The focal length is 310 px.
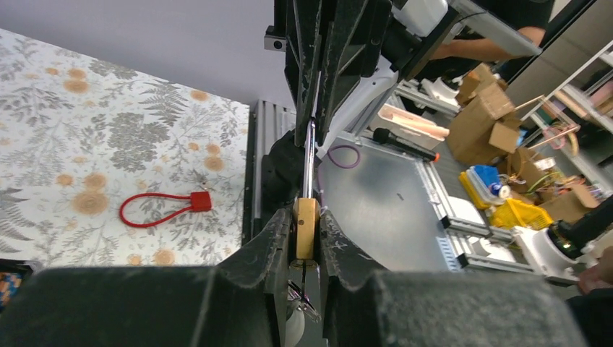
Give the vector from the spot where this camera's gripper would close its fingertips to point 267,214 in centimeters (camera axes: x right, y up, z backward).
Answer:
(-7.4, -5.2, -44.0)

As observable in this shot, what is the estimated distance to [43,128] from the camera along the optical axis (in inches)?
20.23

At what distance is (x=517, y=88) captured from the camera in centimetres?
429.7

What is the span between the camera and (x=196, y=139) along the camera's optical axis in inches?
25.40

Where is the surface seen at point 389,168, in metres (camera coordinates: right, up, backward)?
(0.232, 0.025, -0.887)

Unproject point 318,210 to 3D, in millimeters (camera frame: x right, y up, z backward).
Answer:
(5, -15, -136)

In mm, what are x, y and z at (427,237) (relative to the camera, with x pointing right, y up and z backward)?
(293, -149, -760)

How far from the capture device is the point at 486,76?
3.677 meters

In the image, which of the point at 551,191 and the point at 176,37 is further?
the point at 551,191

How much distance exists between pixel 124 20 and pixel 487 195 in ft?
9.028

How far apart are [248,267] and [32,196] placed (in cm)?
52.2

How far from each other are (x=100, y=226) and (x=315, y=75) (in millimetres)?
444

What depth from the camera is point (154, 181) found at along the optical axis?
53.8 cm

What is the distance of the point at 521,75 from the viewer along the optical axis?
428.0 cm

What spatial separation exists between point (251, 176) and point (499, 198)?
2557 mm

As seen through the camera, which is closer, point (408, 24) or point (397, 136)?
point (408, 24)

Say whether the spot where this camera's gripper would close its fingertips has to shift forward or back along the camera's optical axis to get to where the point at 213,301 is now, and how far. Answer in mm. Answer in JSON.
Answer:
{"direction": "back", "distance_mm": 110}

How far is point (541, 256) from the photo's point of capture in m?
0.842

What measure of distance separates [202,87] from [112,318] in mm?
833

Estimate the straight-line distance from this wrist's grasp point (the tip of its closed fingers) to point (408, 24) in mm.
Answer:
383

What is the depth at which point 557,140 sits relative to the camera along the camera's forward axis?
127.84 inches

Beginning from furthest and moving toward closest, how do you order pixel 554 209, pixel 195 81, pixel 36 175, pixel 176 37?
pixel 554 209 > pixel 195 81 > pixel 176 37 > pixel 36 175

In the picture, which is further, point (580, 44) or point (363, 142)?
point (580, 44)

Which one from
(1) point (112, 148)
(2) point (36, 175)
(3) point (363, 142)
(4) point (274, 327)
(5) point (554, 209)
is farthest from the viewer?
(5) point (554, 209)

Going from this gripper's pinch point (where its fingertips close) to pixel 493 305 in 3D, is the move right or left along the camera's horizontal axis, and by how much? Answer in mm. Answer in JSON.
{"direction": "right", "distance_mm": 21}

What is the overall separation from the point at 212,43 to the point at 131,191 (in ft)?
1.295

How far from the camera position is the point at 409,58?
0.488 metres
